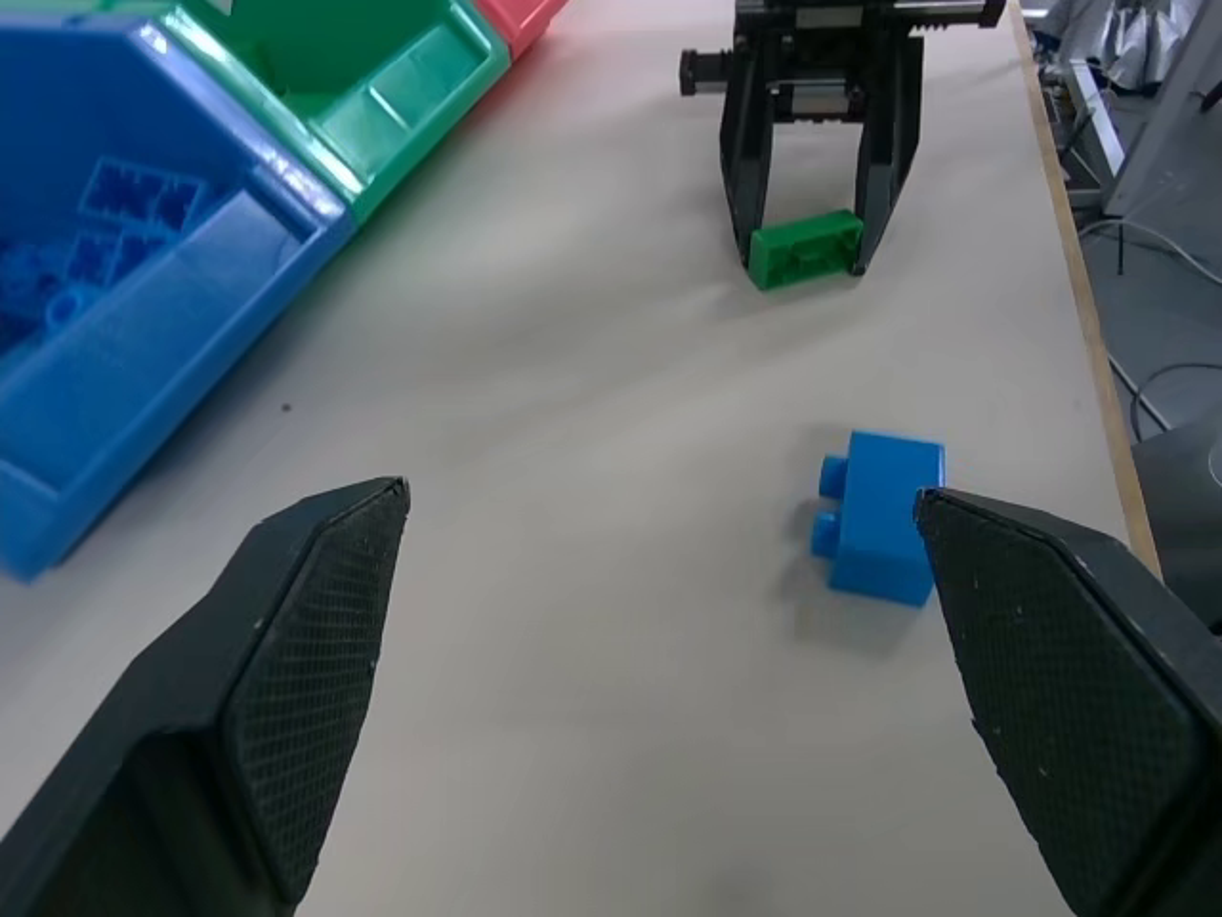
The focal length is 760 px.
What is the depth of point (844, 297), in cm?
21.4
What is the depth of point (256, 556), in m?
0.072
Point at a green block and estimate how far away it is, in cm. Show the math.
Location: (816, 247)
Endpoints: (748, 262), (860, 237)
Apparent size = √((860 - 748)² + (262 - 237)²) = 115 px
Physical size ≈ 3.3 cm
Depth = focal length · physical size / apparent size = 760 · 3.3 / 115 = 21.8 cm
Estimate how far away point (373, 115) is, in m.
0.237
